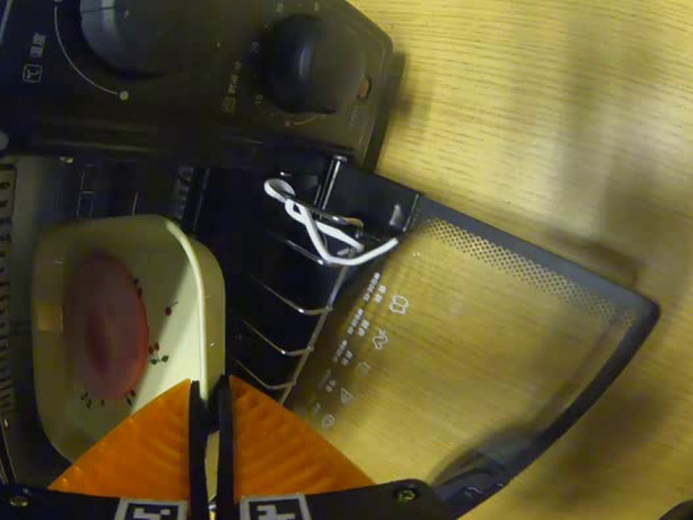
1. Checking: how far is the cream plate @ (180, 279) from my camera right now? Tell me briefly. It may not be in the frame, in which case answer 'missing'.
Relative to the camera, the cream plate @ (180, 279) sits at a depth of 133 mm.
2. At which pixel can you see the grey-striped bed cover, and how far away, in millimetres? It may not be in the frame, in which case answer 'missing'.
missing
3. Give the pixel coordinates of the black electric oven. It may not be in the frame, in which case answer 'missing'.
(16, 29)
